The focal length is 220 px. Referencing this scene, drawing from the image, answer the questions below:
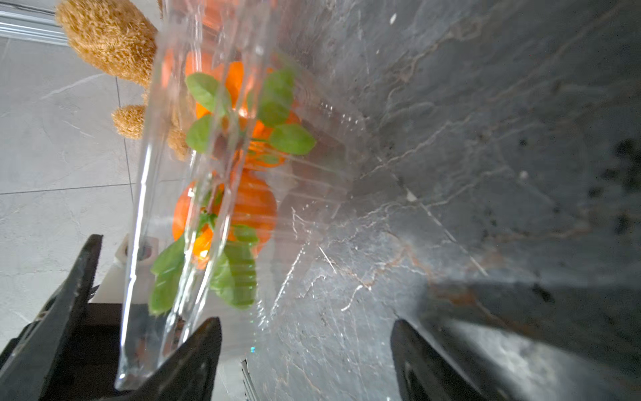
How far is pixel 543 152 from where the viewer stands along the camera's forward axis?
59mm

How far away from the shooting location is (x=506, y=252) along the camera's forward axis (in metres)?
0.068

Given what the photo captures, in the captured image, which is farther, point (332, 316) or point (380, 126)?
point (332, 316)

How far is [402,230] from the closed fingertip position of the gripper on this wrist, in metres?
0.056

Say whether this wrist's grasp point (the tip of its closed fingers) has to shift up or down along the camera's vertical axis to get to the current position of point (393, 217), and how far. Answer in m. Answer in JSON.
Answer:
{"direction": "up", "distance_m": 0.044}

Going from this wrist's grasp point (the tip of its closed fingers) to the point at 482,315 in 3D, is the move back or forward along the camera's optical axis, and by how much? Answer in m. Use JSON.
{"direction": "back", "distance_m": 0.019}

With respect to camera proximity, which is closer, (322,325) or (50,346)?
(50,346)

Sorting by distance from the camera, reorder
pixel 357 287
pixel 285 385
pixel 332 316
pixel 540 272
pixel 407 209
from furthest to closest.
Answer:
pixel 285 385, pixel 332 316, pixel 357 287, pixel 407 209, pixel 540 272

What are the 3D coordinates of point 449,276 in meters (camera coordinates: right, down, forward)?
(0.053, 0.026, 0.084)

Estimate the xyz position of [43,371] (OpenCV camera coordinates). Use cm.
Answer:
(-12.3, 7.4, 10.4)

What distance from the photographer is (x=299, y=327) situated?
212 mm

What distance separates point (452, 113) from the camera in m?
0.076

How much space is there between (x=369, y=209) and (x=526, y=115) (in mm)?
67

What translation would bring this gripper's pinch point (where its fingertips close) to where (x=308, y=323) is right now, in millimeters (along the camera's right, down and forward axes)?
(-1, 48, 100)

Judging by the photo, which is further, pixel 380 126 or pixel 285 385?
pixel 285 385

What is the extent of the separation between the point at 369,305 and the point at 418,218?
5.8 centimetres

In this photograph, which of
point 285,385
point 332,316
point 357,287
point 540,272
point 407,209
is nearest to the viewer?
point 540,272

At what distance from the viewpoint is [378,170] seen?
107 mm

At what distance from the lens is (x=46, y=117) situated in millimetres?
418

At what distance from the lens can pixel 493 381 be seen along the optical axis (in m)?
0.075

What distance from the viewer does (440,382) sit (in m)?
0.064

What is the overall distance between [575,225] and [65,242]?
639 millimetres

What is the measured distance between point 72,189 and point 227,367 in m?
0.479

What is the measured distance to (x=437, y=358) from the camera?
0.070 metres

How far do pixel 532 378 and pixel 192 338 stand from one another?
106 millimetres

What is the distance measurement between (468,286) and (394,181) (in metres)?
0.046

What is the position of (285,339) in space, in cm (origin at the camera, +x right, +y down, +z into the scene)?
(-2.6, 14.4, 25.1)
